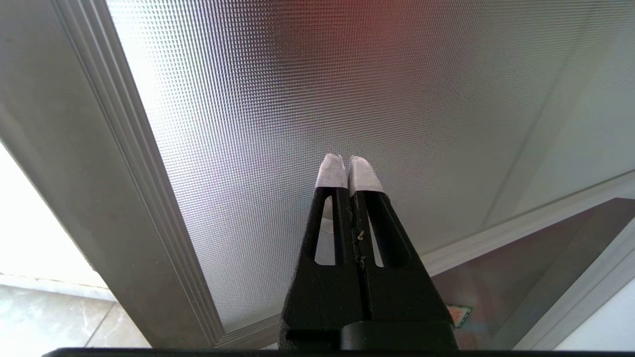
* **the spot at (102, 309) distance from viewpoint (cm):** 120.6
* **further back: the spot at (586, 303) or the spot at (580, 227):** spot at (586, 303)
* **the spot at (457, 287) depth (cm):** 58.5
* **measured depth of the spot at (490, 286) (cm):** 56.4
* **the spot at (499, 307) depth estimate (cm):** 59.6
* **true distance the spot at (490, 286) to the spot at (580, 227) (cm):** 17.9
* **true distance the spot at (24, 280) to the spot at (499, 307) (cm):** 160.5
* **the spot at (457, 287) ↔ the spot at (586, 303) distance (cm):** 20.0
